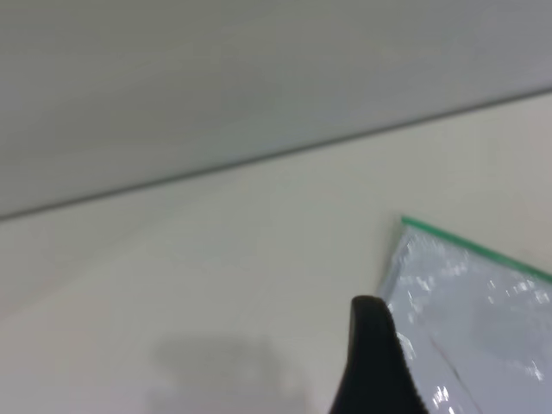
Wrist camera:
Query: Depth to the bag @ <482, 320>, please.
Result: 64.1 centimetres
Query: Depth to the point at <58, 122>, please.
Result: 50.7 centimetres
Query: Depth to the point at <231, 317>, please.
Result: 62.7 centimetres
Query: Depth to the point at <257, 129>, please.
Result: 62.9 centimetres
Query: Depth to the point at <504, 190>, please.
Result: 69.5 centimetres
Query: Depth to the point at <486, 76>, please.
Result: 66.6 centimetres
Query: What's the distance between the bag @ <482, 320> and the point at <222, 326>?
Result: 31.1 centimetres
